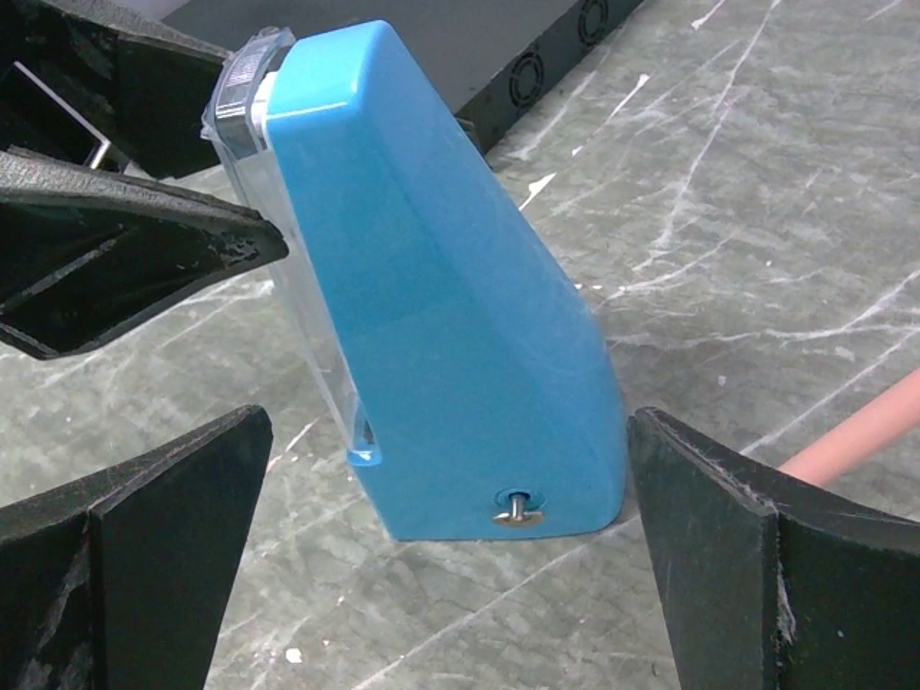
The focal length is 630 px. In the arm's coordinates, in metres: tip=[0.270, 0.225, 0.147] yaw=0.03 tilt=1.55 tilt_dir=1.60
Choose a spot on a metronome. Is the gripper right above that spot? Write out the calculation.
Metronome: pixel (454, 318)
Where the gripper would land: (549, 593)
Error right in the picture: about -0.001 m
Error up in the picture: about 0.037 m
Picture right, in the arm's axes = (cos(yaw), sin(yaw)) = (cos(0.03), sin(0.03)) = (1.000, 0.030)
Picture up, in the arm's axes = (-sin(yaw), cos(yaw)) = (-0.030, 1.000)
Move = error right * picture right + error up * picture up = -0.001 * (1.000, 0.030) + 0.037 * (-0.030, 1.000) = (-0.002, 0.037) m
Goal = tip + move = (0.270, 0.225) + (-0.002, 0.037) = (0.268, 0.262) m
Distance to move = sqrt((-0.002)^2 + 0.037^2) = 0.037 m
Lined up (within 0.02 m)? 0.037 >= 0.02, so no
